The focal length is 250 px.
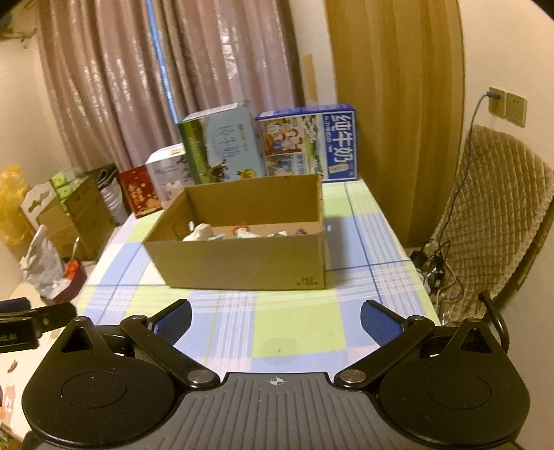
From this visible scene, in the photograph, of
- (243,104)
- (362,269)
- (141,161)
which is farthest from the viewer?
(141,161)

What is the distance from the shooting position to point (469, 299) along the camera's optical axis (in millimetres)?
701

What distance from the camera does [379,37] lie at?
564 mm

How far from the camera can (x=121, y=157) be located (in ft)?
4.945

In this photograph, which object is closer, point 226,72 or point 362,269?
point 362,269

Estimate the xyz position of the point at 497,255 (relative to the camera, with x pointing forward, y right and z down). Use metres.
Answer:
(0.572, 0.671, 0.050)

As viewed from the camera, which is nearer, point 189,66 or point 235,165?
point 235,165

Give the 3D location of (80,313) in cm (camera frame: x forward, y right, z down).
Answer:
(49.0, -48.7, 18.4)

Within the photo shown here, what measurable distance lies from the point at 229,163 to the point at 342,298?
486mm

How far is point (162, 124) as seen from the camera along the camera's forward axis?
4.797ft

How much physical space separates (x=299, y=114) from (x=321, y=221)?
397mm

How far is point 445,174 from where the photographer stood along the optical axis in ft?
2.816

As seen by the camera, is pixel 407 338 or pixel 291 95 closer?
pixel 407 338

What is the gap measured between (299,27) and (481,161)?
3.385ft

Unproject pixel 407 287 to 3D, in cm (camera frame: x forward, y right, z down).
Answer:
(43.2, 24.2, 8.9)

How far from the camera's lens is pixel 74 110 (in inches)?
51.93

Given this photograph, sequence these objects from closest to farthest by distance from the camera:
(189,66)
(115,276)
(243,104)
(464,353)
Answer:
1. (464,353)
2. (115,276)
3. (243,104)
4. (189,66)

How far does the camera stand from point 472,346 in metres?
0.066

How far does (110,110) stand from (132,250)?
132.0 centimetres

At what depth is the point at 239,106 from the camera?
2.033ft

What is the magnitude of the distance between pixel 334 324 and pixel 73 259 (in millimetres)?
1336

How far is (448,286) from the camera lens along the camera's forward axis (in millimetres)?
763

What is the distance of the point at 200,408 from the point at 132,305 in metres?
0.559
